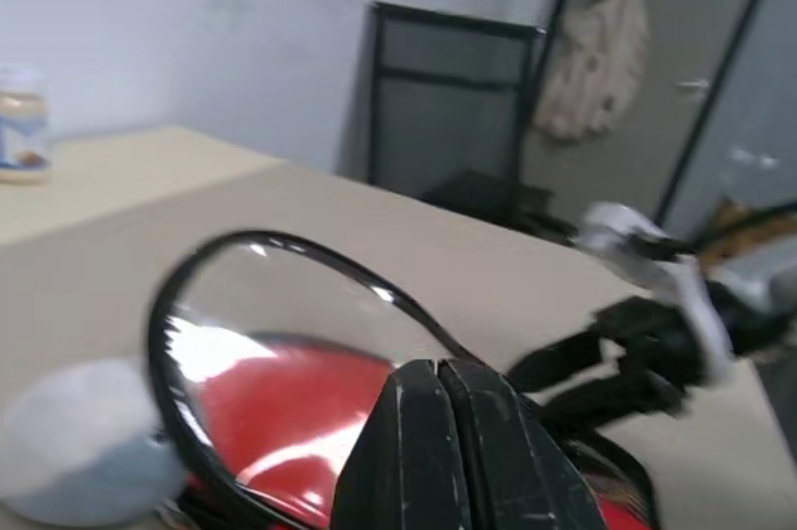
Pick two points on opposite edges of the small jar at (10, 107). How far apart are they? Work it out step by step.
Real size ~ 10.8 cm
Endpoints: (8, 64), (16, 182)
Size in the image = sqrt((16 - 8)**2 + (182 - 64)**2) = 118 px
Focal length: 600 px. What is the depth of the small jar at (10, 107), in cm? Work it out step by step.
Distance = focal length * real size / size in the image = 600 * 10.8 / 118 = 54.9 cm
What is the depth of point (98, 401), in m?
0.24
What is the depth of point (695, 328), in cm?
29.3
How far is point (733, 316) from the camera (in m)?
0.30
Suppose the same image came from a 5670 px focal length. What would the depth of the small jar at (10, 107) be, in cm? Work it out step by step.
Distance = focal length * real size / size in the image = 5670 * 10.8 / 118 = 518.9 cm
